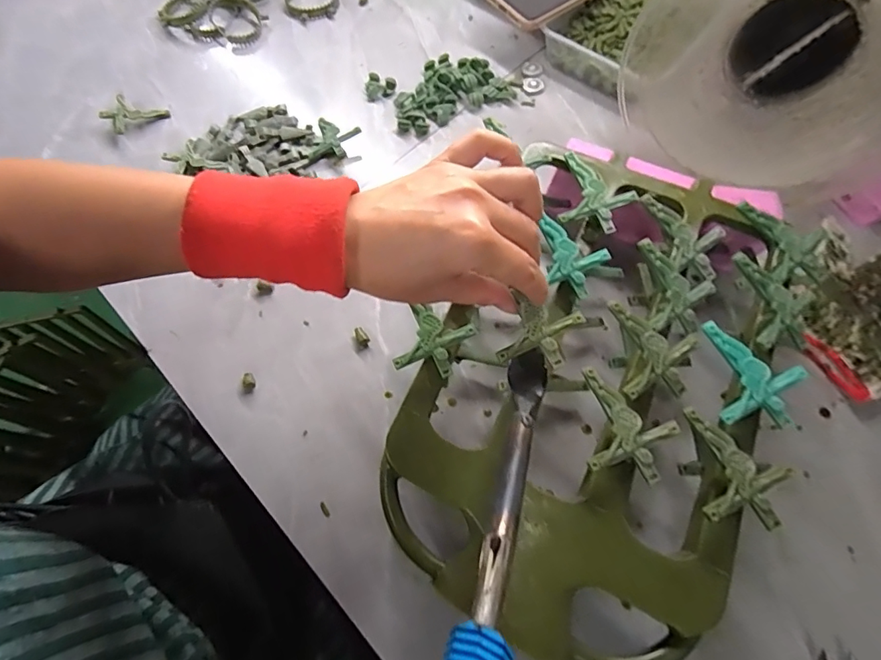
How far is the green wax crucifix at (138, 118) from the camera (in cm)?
53.0
